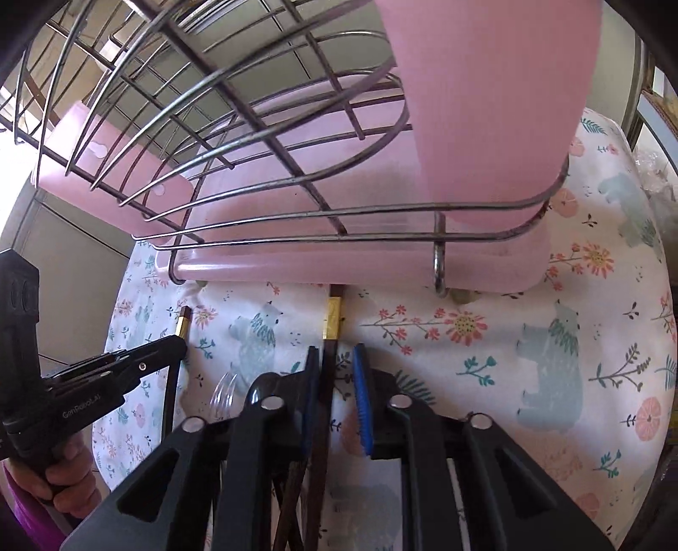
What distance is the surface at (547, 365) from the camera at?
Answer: 0.088 metres.
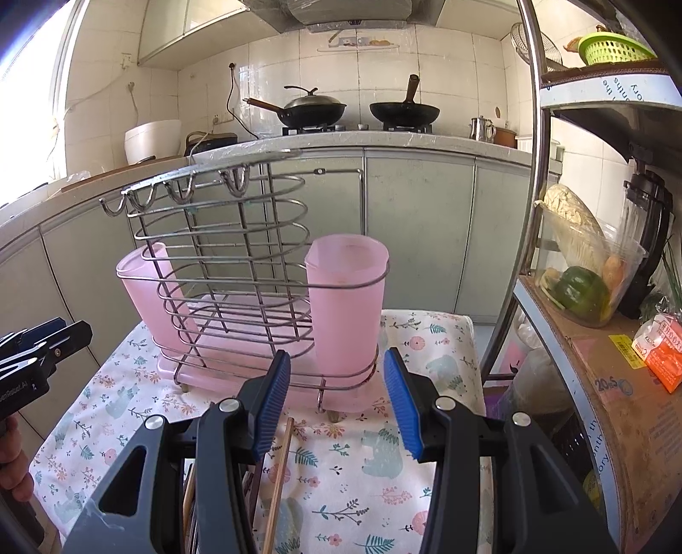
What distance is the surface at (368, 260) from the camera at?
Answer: 0.182 metres.
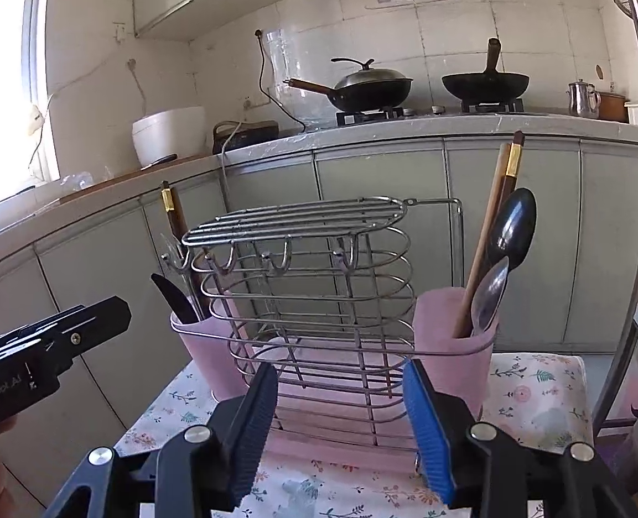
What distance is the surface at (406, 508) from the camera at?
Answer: 0.228 metres.
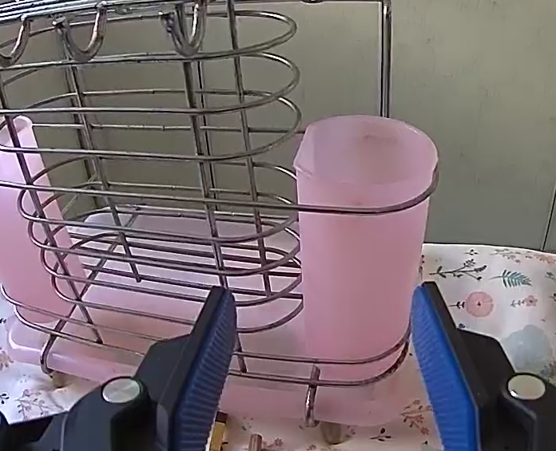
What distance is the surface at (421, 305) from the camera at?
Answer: 0.112 metres.
